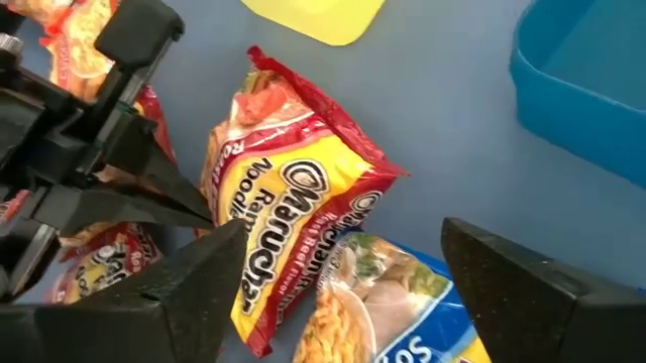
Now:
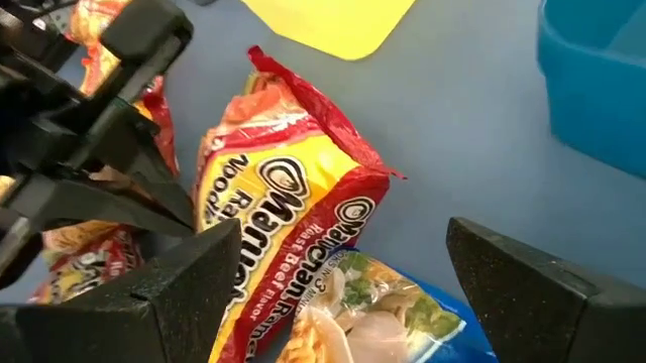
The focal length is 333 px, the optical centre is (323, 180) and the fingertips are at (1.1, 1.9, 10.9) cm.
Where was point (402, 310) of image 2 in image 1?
[404, 278]
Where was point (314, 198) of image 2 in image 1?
[332, 193]
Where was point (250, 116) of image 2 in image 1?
[261, 118]
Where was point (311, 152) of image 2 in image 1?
[326, 155]
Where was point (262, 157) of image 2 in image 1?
[284, 161]
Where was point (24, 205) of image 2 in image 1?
[47, 214]
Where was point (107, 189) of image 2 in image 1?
[118, 189]
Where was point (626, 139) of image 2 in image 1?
[577, 136]
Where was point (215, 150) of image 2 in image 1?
[235, 154]
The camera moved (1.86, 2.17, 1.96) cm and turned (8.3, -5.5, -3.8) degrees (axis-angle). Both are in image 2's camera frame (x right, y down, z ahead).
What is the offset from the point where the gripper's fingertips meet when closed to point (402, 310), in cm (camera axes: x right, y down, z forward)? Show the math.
Same point in image 1: (404, 278)
Lens distortion: small
With the camera's turn undone = (404, 278) rotated by (-8.3, 5.5, 3.8) degrees = (436, 344)
Shift in x = 436 − 402 = 34 px
Pixels from centre = 436 − 323 = 113 px
Depth = (focal length × move right − pixels from centre × move ahead) / shift = (333 × 1.86 − 113 × 1.96) / 34 = (619.38 − 221.48) / 34 = 397.9 / 34 = 11.7 cm
Right of the camera = (x − centre x) × depth / focal length = (402 − 323) × 11.7 / 333 = 2.8 cm
Down from the camera = (y − centre y) × depth / focal length = (310 − 180) × 11.7 / 333 = 4.6 cm
Offset = (right, down, depth) − fingertips = (2.8, 4.6, 11.7) − (1.1, 1.9, 10.9) = (1.7, 2.7, 0.8) cm
Between the fingers? no
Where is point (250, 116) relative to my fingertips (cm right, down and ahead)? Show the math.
Same point in image 1: (261, 118)
Lens distortion: small
With the camera's turn undone = (261, 118) rotated by (-8.3, 5.5, 3.8) degrees = (297, 165)
Shift in y = 165 − 116 = 49 px
Pixels from centre = 165 − 180 = -15 px
Depth = (focal length × move down − pixels from centre × move ahead) / shift = (333 × 2.17 − (-15) × 1.96) / 49 = (722.61 − (-29.4)) / 49 = 752.01 / 49 = 15.3 cm
Right of the camera = (x − centre x) × depth / focal length = (250 − 323) × 15.3 / 333 = -3.4 cm
Down from the camera = (y − centre y) × depth / focal length = (116 − 180) × 15.3 / 333 = -2.9 cm
Offset = (right, down, depth) − fingertips = (-3.4, -2.9, 15.3) − (1.1, 1.9, 10.9) = (-4.5, -4.8, 4.4) cm
Between the fingers? no
